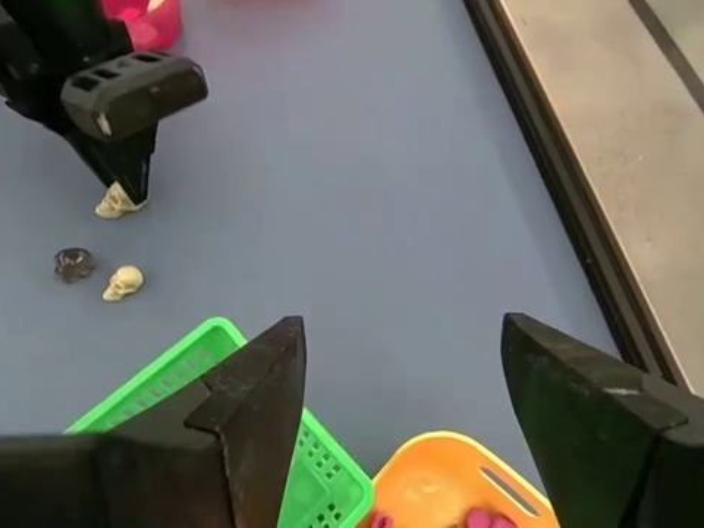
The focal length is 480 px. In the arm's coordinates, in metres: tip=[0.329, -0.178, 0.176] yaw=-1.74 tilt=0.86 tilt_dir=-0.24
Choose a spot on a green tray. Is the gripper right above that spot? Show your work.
Green tray: pixel (327, 492)
Spot straight below the gripper: (352, 446)
Error right in the picture ≈ -0.012 m
Error up in the picture ≈ -0.023 m
Picture right, in the arm's axes = (cos(yaw), sin(yaw)) = (cos(-1.74), sin(-1.74)) = (-0.168, -0.986)
Picture up, in the arm's axes = (-sin(yaw), cos(yaw)) = (0.986, -0.168)
Move = error right · picture right + error up · picture up = -0.012 · (-0.168, -0.986) + (-0.023) · (0.986, -0.168) = (-0.021, 0.016) m
New position = tip + move = (0.329, -0.178) + (-0.021, 0.016) = (0.308, -0.162) m
Length of the move = √((-0.021)² + 0.016²) = 0.026 m
Lined up (within 0.02 m)? 0.026 ≥ 0.02, so no
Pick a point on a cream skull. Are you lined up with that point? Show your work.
Cream skull: pixel (126, 280)
Spot straight below the gripper: (352, 446)
Error right in the picture ≈ -0.134 m
Error up in the picture ≈ 0.089 m
Picture right, in the arm's axes = (cos(yaw), sin(yaw)) = (cos(-1.74), sin(-1.74)) = (-0.168, -0.986)
Picture up, in the arm's axes = (-sin(yaw), cos(yaw)) = (0.986, -0.168)
Move = error right · picture right + error up · picture up = -0.134 · (-0.168, -0.986) + 0.089 · (0.986, -0.168) = (0.110, 0.117) m
New position = tip + move = (0.329, -0.178) + (0.110, 0.117) = (0.439, -0.061) m
Length of the move = √(0.110² + 0.117²) = 0.161 m
Lined up (within 0.02 m)? 0.161 ≥ 0.02, so no
